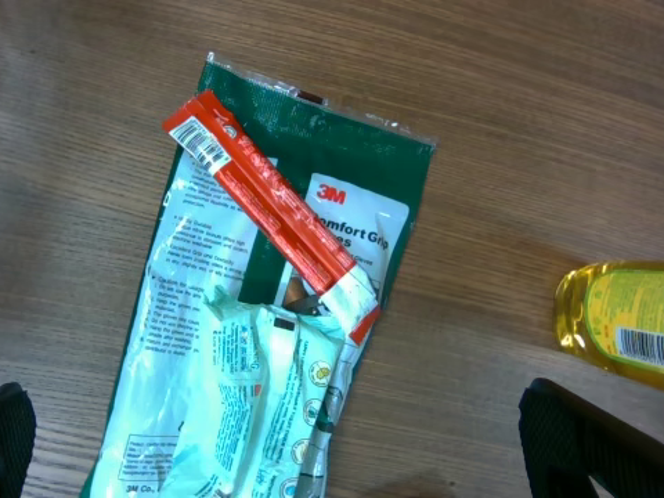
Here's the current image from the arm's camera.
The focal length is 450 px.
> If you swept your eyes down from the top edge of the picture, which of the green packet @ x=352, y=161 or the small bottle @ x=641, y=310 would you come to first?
The green packet
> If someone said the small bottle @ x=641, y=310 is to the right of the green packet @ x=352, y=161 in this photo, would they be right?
Yes
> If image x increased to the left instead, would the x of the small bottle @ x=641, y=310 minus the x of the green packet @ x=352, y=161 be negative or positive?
Negative
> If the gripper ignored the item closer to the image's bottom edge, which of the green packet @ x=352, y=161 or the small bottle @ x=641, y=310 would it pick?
The green packet
